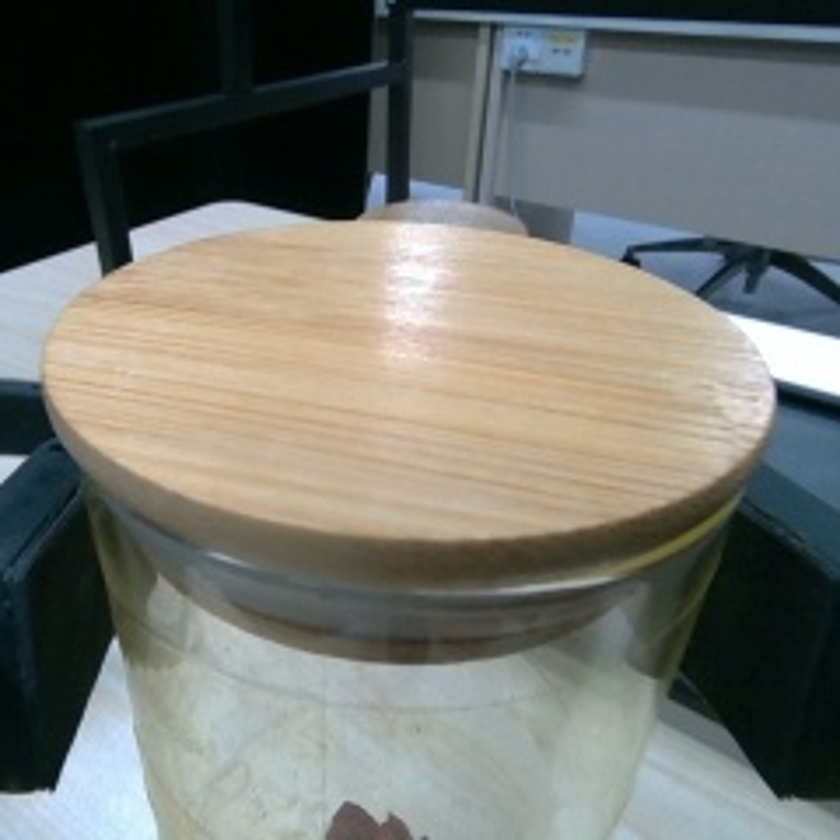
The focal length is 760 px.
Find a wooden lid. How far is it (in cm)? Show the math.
Position in the image: (390, 404)
Opposite edges: (46, 384), (766, 427)
Apparent span = sqrt((766 - 46)^2 + (427 - 384)^2) = 721 px
Actual span ≈ 6.1 cm
Depth = focal length * actual span / apparent span = 760 * 6.1 / 721 = 6.4 cm
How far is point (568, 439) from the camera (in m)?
0.061
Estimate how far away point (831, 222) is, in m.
1.404
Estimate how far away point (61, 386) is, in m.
0.066
